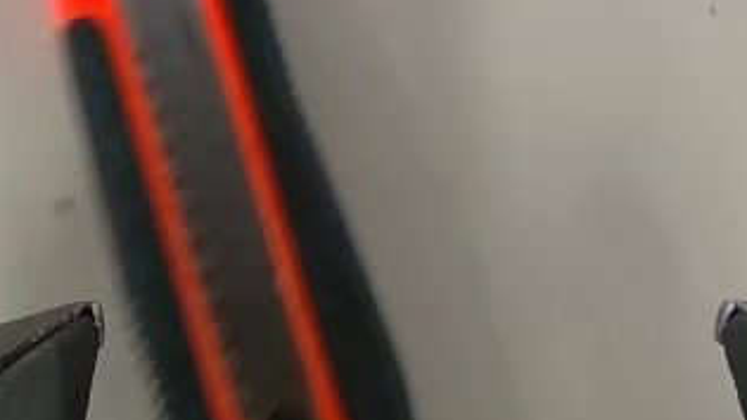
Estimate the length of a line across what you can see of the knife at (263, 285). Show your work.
Actual size ≈ 2.9 cm
Endpoints: (133, 314), (358, 265)
Size in pixels = √((358 - 133)² + (314 - 265)²) = 230 px
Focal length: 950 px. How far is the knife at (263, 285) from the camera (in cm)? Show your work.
Distance from the camera = focal length × actual size / size in pixels = 950 × 2.9 / 230 = 12.0 cm
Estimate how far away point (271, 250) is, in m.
0.120
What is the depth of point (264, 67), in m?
0.122
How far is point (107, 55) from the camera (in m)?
0.119
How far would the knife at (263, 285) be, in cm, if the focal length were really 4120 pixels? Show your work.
Distance from the camera = focal length × actual size / size in pixels = 4120 × 2.9 / 230 = 51.9 cm
